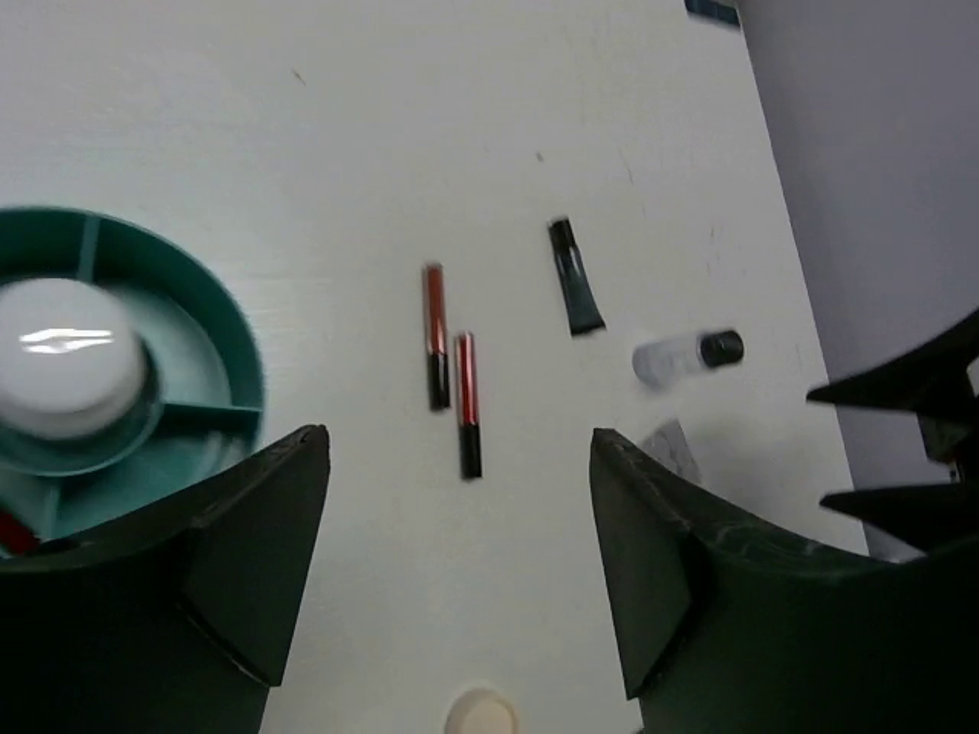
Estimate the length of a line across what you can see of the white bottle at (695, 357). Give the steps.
Physical size ≈ 9.4 cm
Opposite edges: (635, 371), (743, 346)
Size in the image = √((743 - 635)² + (371 - 346)²) = 111 px
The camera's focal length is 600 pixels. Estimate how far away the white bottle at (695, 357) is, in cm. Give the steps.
Distance from the camera = focal length × physical size / size in the image = 600 × 9.4 / 111 = 50.8 cm
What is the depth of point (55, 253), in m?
0.27
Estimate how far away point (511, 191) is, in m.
0.49
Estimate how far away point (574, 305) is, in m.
0.49
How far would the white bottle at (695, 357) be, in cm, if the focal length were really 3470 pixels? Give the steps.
Distance from the camera = focal length × physical size / size in the image = 3470 × 9.4 / 111 = 293.9 cm
